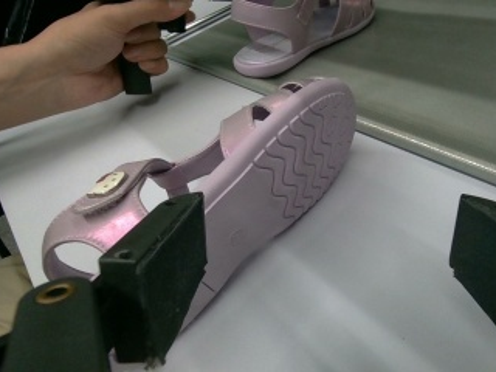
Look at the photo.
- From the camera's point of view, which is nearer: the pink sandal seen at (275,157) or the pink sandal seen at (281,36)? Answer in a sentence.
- I'd say the pink sandal seen at (275,157).
